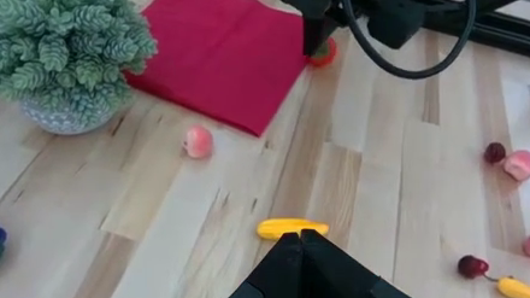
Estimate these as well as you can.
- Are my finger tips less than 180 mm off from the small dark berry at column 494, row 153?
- No
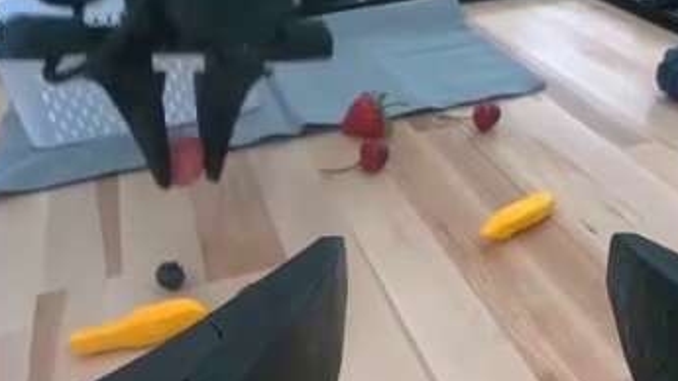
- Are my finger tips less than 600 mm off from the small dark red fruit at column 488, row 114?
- Yes
